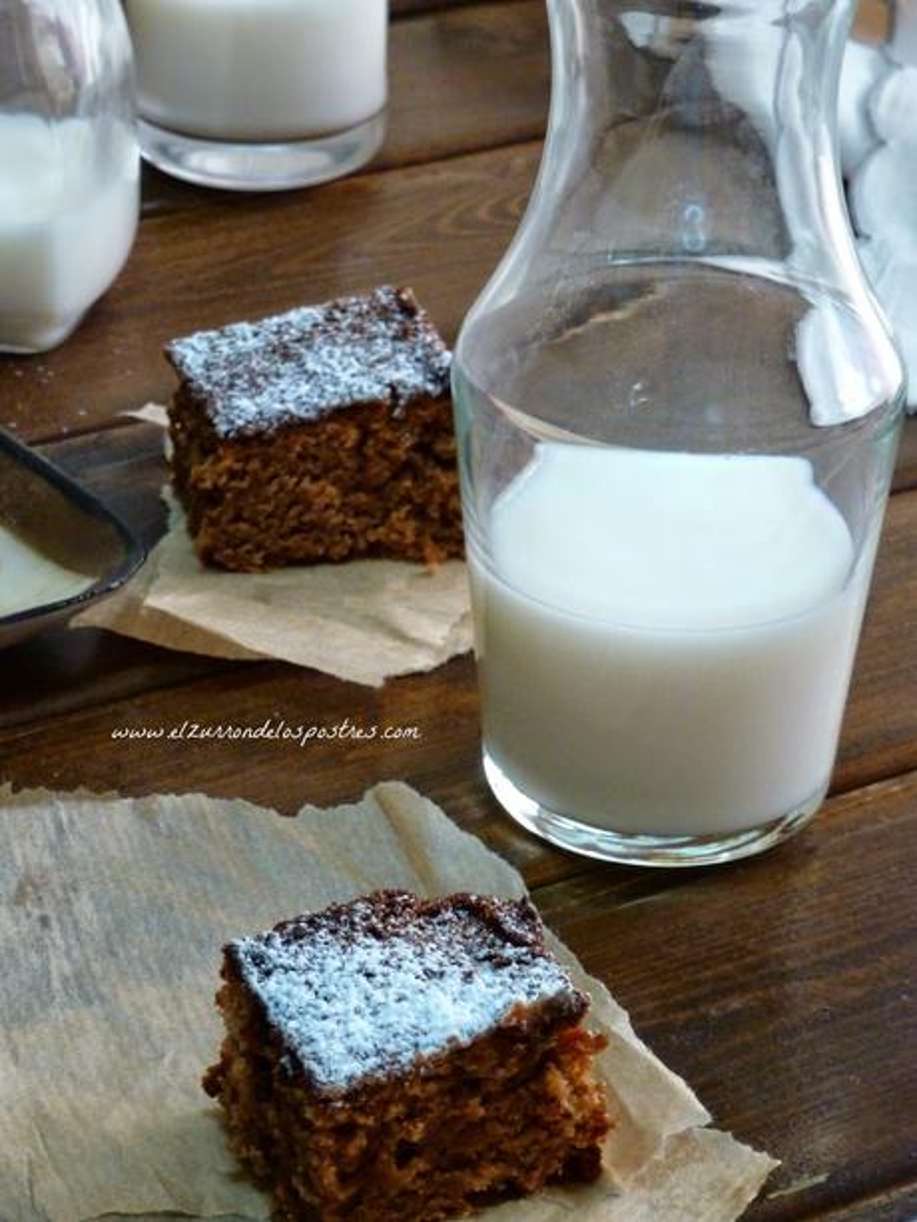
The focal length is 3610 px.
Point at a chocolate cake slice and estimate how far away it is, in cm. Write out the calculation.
Location: (317, 437)
Edges: (174, 453), (451, 421)
Size in pixels = sqrt((451 - 174)**2 + (453 - 421)**2) = 279 px
True size ~ 6.1 cm
Depth = focal length * true size / size in pixels = 3610 * 6.1 / 279 = 78.9 cm
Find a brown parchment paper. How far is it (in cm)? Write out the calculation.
Location: (292, 609)
Edges: (76, 616), (471, 628)
Size in pixels = sqrt((471 - 76)**2 + (628 - 616)**2) = 395 px
True size ~ 8.5 cm
Depth = focal length * true size / size in pixels = 3610 * 8.5 / 395 = 77.7 cm
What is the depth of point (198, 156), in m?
0.946
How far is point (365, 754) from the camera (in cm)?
73.7
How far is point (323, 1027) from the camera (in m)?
0.614
